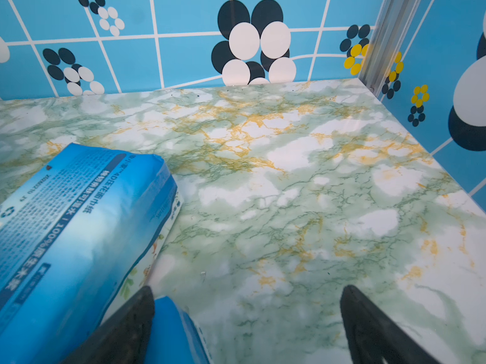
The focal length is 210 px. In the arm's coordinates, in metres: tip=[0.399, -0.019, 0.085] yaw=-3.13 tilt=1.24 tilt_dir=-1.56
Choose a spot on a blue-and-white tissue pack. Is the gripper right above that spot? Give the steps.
Blue-and-white tissue pack: at (52, 263)
Going straight down, the gripper lands at: (243, 334)
Error right in the image ≈ -0.101 m
Error up in the image ≈ 0.016 m
Image right, in the arm's axes = (cos(yaw), sin(yaw)) = (cos(-3.13), sin(-3.13)) = (-1.000, -0.012)
Image up, in the arm's axes = (-sin(yaw), cos(yaw)) = (0.012, -1.000)
Move = error right × image right + error up × image up = -0.101 × (-1.000, -0.012) + 0.016 × (0.012, -1.000) = (0.101, -0.015) m
New position = tip + move = (0.399, -0.019) + (0.101, -0.015) = (0.500, -0.034) m
Length of the move = √(0.101² + (-0.015)²) = 0.102 m
Lined up (within 0.02 m)? 0.102 ≥ 0.02, so no
